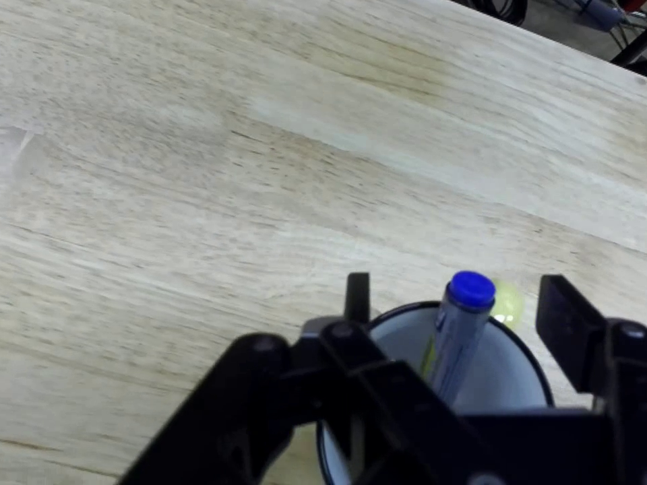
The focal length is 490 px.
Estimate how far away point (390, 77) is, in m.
0.32
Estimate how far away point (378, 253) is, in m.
0.29
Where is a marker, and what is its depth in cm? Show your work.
Position in the image: (457, 336)
Edges: (436, 330), (478, 344)
Span in pixels = sqrt((478 - 436)^2 + (344 - 330)^2) = 44 px
True span: about 1.6 cm
Depth = focal length * true span / span in pixels = 490 * 1.6 / 44 = 17.8 cm
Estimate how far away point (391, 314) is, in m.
0.21
